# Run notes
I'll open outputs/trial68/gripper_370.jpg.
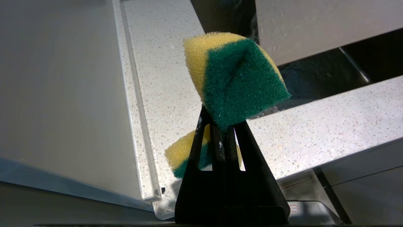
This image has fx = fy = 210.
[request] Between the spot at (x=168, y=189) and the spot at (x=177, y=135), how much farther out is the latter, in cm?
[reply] Close to 4.2 cm.
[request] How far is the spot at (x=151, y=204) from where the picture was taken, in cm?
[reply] Somewhere near 27.6 cm.
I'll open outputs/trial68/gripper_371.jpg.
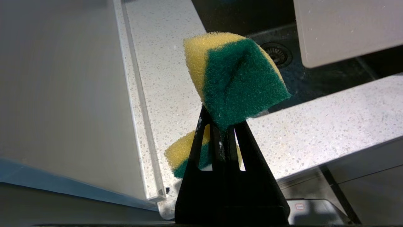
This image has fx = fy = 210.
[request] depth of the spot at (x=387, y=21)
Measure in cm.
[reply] 31.9 cm, roughly.
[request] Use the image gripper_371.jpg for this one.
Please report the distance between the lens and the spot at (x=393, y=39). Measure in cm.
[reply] Around 31.9 cm.
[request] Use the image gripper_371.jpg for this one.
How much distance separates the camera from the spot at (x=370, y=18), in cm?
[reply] Estimated at 32.6 cm.
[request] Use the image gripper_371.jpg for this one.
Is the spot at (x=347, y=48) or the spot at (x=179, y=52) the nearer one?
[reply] The spot at (x=347, y=48), I think.
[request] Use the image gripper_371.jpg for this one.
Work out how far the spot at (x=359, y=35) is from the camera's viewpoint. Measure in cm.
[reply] Depth: 33.0 cm.
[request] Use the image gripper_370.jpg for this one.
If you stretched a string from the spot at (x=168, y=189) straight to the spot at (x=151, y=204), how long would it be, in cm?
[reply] ~2.8 cm
